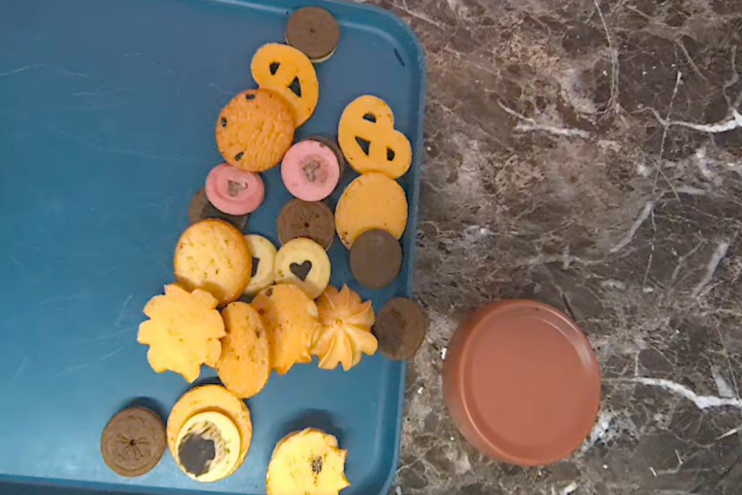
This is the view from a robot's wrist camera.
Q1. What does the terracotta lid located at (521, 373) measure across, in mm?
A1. Best guess: 85 millimetres.

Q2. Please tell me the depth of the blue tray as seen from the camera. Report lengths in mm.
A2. Around 307 millimetres.

